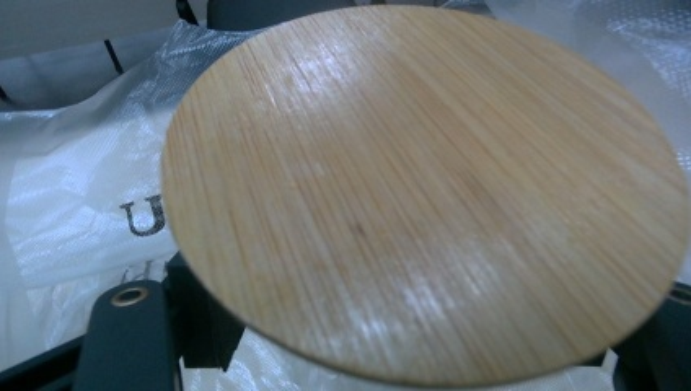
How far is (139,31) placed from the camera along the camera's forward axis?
1221mm

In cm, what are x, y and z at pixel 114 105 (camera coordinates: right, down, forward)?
(-10.0, -3.9, 15.3)

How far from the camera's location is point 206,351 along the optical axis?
3.27 inches

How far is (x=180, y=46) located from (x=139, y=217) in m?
0.08

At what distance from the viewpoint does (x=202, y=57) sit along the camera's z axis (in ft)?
0.53

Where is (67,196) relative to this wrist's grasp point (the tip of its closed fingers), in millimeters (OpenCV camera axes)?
(-129, -6, 38)

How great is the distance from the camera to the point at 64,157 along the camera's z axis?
5.81 inches

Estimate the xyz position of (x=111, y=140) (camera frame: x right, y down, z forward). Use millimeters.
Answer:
(-103, -24, 155)

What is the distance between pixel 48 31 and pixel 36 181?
1.40 meters

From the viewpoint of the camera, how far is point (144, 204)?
157mm

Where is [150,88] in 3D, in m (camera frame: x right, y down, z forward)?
(-0.087, -0.048, 0.157)

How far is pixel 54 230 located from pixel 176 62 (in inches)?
3.54

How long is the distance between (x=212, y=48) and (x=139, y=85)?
0.04m

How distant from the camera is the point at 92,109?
146 millimetres

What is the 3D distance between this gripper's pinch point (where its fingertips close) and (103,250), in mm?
125

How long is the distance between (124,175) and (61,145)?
2.5 cm

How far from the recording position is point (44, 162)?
14.4 cm

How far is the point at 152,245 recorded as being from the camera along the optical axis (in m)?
0.16

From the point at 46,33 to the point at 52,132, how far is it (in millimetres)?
1408

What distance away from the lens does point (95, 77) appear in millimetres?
1479
